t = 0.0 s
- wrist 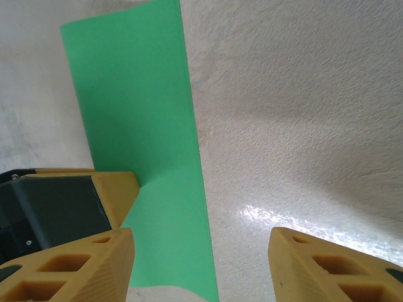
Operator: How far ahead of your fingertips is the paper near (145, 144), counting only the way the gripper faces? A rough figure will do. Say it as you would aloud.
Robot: three inches
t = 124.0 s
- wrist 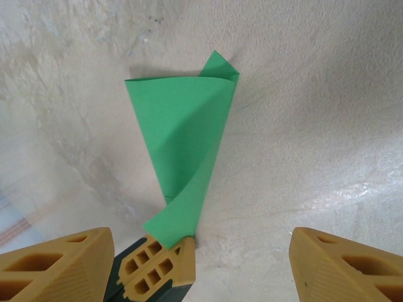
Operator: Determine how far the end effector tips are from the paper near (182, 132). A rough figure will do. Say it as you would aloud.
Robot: three inches
